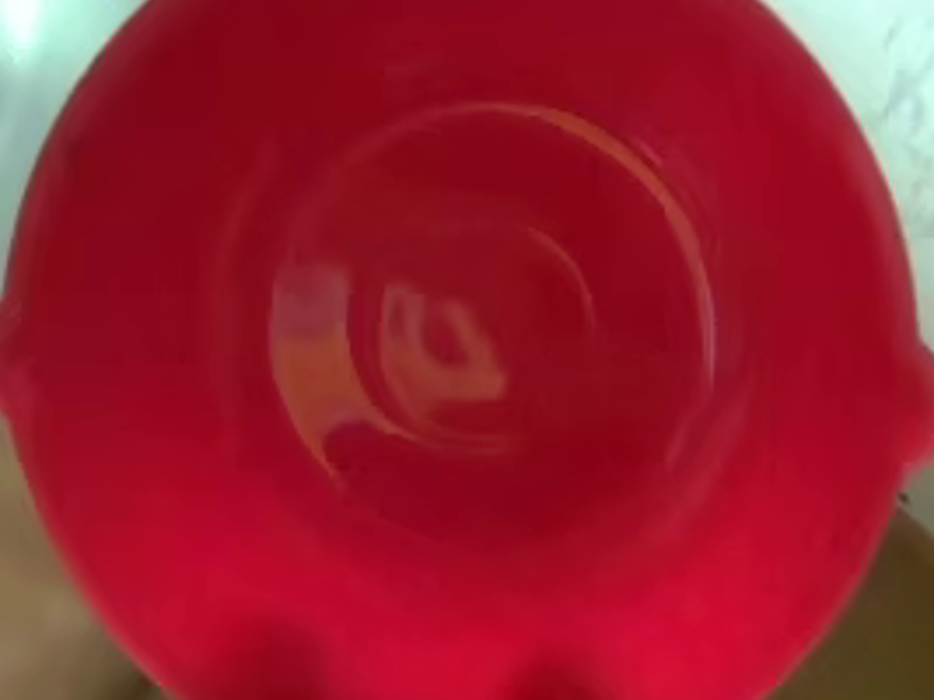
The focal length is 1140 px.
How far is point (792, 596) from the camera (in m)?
0.086
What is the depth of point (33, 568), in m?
0.578
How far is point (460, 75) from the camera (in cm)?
8.9
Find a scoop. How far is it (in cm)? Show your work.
Pixel: (467, 379)
Edge pixels: (115, 629), (892, 227)
Span in the image = √((892 - 115)² + (629 - 227)²) = 875 px
Real span ≈ 6.6 cm
Depth = focal length × real span / span in the image = 1140 × 6.6 / 875 = 8.6 cm
